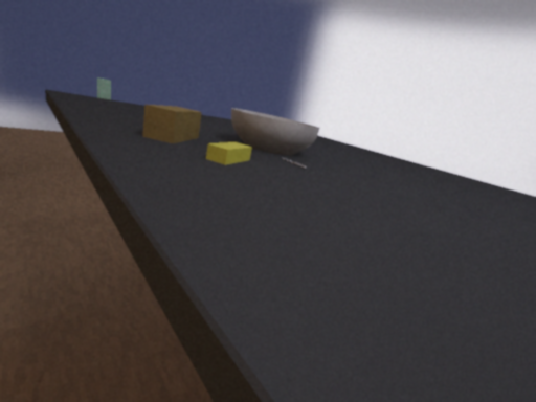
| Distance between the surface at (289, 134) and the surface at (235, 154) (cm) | 14.0 |
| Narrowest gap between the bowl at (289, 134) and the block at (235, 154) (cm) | 7.4 |
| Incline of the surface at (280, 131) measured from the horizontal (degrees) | 76 |
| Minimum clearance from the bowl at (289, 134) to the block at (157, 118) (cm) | 5.4 |
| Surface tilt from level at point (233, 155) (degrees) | 90 |
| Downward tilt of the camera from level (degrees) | 18 |
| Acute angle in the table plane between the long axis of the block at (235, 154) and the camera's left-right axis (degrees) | 66 |
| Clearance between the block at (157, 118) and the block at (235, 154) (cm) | 7.5 |
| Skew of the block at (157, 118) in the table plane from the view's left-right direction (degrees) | 83 |
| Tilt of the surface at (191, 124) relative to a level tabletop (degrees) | 90 |
